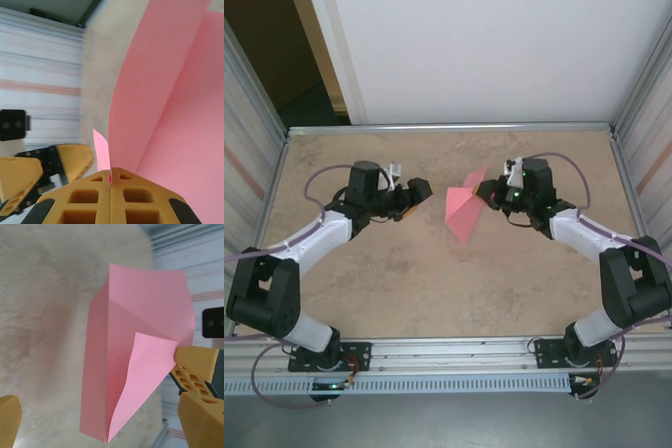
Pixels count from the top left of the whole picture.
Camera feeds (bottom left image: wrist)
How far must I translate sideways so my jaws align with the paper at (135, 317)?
right: 3.8 centimetres
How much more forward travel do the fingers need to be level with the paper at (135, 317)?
10.3 centimetres
